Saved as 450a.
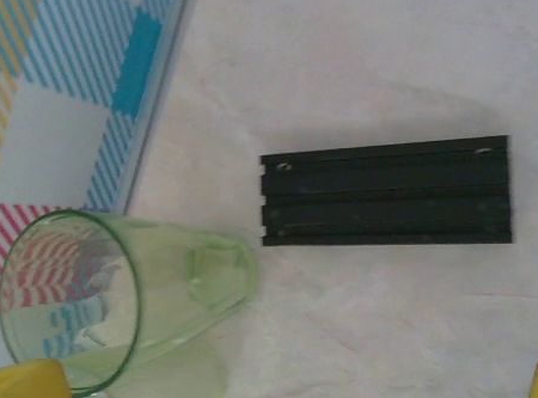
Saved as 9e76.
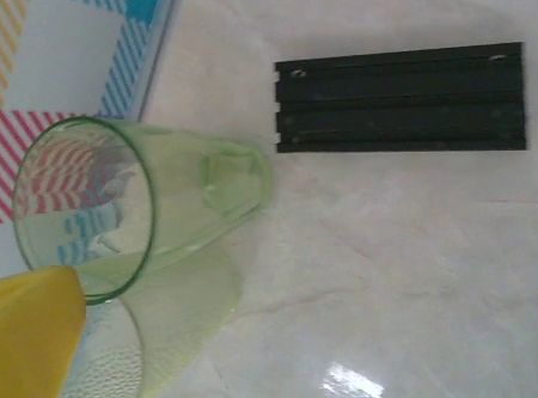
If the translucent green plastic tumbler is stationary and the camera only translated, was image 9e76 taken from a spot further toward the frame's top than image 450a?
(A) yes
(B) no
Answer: (B)
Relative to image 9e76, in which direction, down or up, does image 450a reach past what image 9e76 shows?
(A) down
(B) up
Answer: (B)
